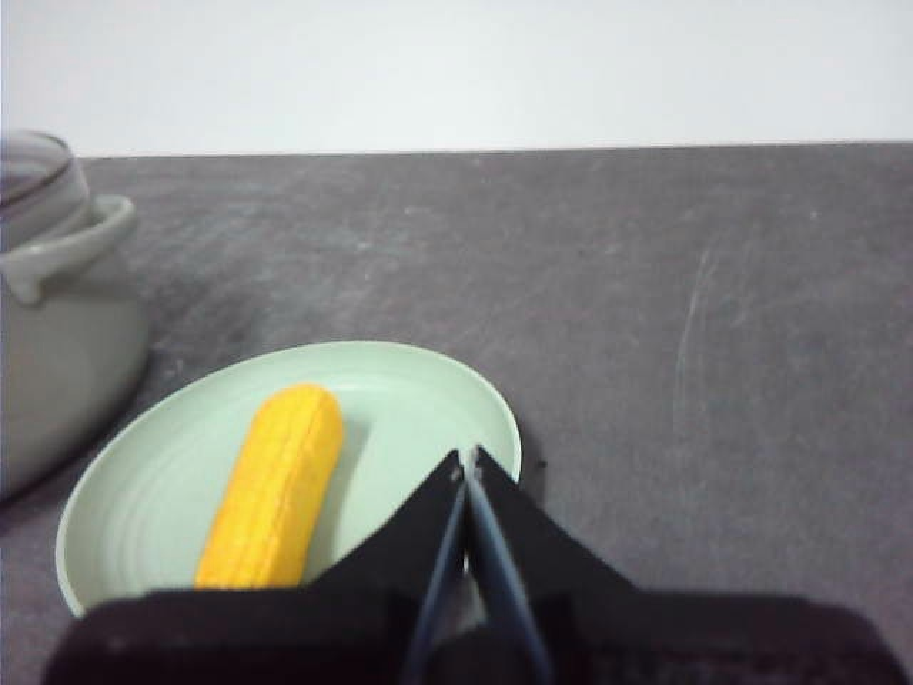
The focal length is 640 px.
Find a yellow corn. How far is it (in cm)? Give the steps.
Position in the image: (276, 487)
Edges: (230, 478), (321, 507)
Span in the image = √((321 - 230)² + (507 - 478)²) = 96 px
Physical span ≈ 4.0 cm
Depth = focal length × physical span / span in the image = 640 × 4.0 / 96 = 26.7 cm
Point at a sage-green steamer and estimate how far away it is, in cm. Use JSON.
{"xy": [49, 343], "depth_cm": 29.9}
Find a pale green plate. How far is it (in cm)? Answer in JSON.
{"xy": [414, 393], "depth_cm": 35.5}
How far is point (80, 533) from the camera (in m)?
0.273
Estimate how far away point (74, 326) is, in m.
0.311
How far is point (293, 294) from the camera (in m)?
0.492
